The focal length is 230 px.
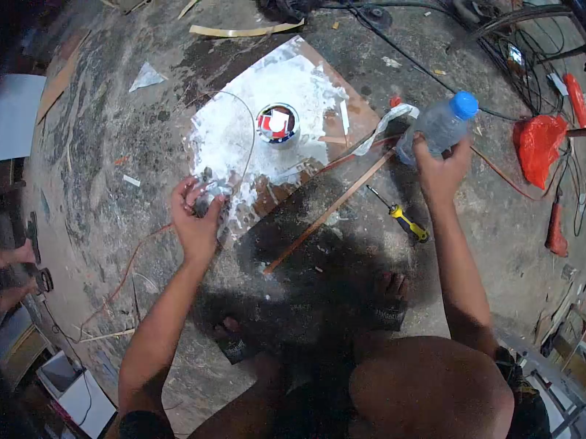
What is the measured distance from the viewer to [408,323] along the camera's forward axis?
485 mm

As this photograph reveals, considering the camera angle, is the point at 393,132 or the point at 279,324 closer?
the point at 393,132

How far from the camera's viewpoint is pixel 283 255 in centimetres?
46.4

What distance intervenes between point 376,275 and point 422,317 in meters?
0.21

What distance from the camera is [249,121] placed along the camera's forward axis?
1.374ft

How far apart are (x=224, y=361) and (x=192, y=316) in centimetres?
16.3

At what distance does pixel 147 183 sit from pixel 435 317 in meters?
0.82

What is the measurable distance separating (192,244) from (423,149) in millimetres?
371

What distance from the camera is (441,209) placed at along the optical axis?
11.36 inches

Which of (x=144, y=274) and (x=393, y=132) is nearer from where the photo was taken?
(x=393, y=132)

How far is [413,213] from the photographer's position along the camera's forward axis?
1.417ft

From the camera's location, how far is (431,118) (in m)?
0.23

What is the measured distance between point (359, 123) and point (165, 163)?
0.43 meters

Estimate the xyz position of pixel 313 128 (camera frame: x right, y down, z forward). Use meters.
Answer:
(0.037, -0.177, 0.410)

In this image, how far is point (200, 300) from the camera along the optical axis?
49.4 cm

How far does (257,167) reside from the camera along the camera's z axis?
0.43 metres

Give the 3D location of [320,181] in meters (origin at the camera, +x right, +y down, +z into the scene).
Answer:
(0.053, -0.074, 0.432)

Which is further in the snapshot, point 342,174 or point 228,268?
point 228,268

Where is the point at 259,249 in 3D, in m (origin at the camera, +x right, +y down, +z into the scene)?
(-0.070, 0.062, 0.466)

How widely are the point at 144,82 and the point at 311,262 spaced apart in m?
0.64

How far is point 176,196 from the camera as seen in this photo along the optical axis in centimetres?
33.4
